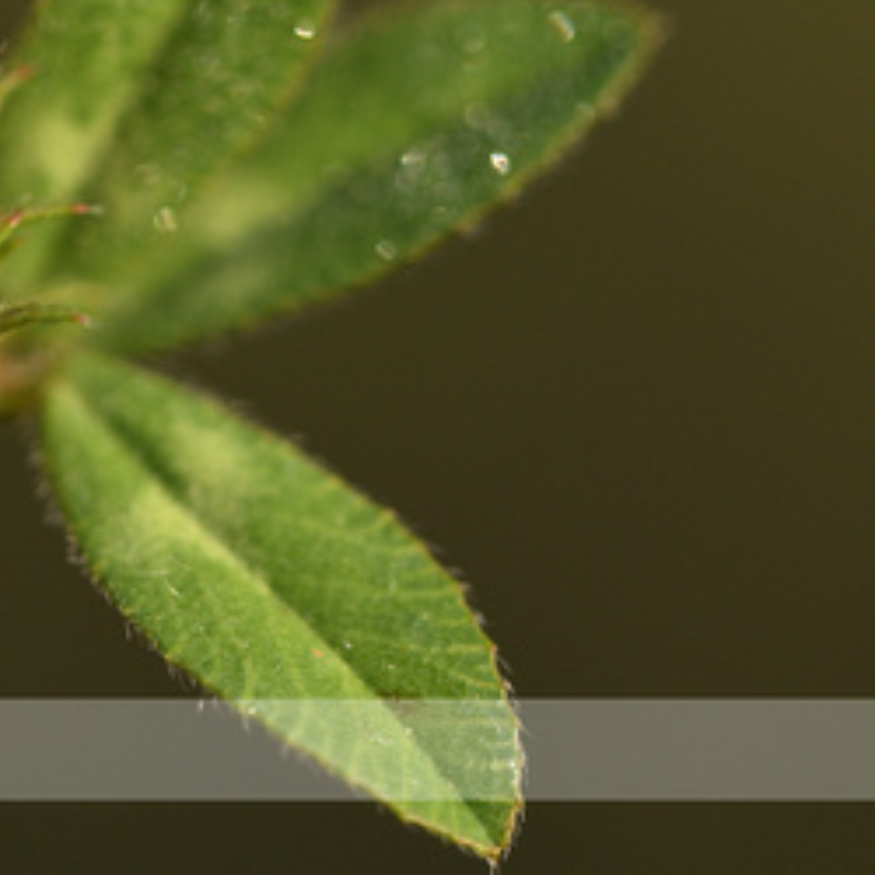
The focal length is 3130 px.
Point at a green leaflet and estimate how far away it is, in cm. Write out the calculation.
Location: (386, 152)
Endpoints: (99, 341), (631, 5)
Span in pixels = sqrt((631 - 99)^2 + (341 - 5)^2) = 629 px
True span: about 1.2 cm
Depth = focal length * true span / span in pixels = 3130 * 1.2 / 629 = 6.0 cm
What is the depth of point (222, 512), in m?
0.055
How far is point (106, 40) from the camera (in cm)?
6.1
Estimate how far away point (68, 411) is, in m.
0.059
